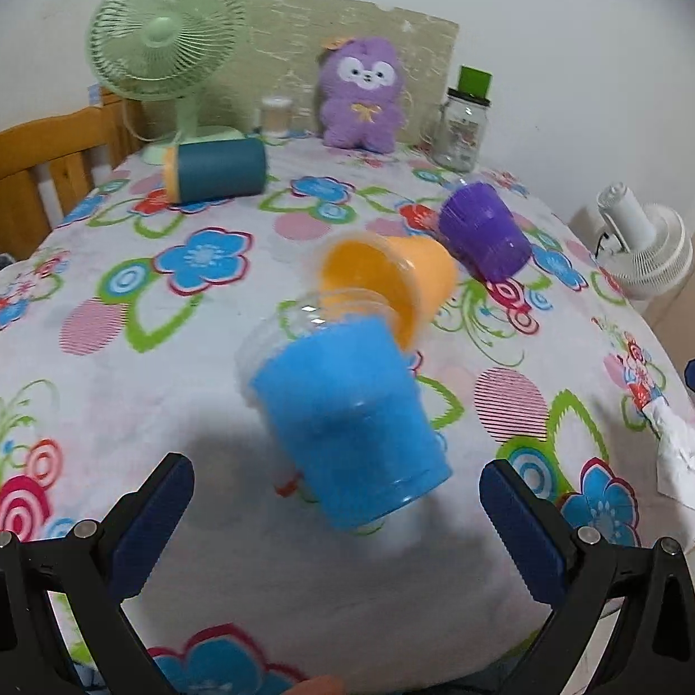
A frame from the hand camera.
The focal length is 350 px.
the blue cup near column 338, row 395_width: 5.5 centimetres.
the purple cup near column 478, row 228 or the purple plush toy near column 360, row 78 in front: The purple cup.
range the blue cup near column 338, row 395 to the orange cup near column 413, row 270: 7.8 centimetres.
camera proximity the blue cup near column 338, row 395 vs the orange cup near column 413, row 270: The blue cup.
